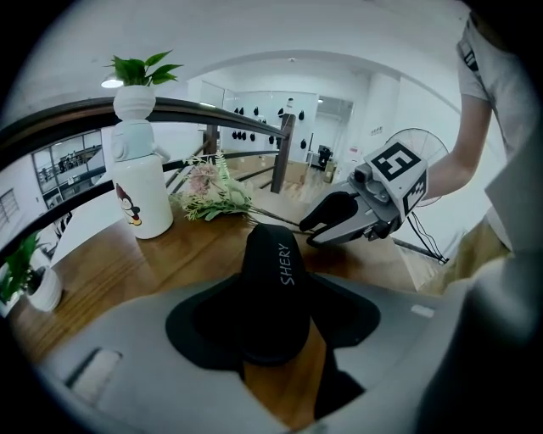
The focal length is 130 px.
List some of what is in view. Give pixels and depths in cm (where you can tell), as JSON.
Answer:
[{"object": "flower sprig", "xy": [211, 195], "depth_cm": 23.8}, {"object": "white bottle-shaped vase", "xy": [140, 183]}]

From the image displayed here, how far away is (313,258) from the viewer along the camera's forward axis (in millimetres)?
197

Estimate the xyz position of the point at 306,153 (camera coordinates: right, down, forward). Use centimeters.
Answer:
(88.8, -163.9, 318.4)

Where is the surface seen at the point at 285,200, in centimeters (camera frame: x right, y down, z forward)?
(3.6, -4.3, 37.7)

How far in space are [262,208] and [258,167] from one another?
3.290 m

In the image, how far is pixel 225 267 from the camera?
0.523 feet

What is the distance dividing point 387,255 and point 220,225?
14.03 inches

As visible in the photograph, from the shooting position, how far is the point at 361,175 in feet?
0.498

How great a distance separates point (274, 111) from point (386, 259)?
154.68 inches

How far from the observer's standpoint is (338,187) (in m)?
0.191

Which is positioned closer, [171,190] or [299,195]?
[171,190]

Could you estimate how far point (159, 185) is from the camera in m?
0.154

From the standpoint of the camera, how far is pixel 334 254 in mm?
209

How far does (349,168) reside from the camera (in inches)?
88.76

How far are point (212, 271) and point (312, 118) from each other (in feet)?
12.178

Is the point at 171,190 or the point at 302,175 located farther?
the point at 302,175

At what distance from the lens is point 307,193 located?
2648mm

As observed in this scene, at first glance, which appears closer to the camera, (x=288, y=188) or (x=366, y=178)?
(x=366, y=178)
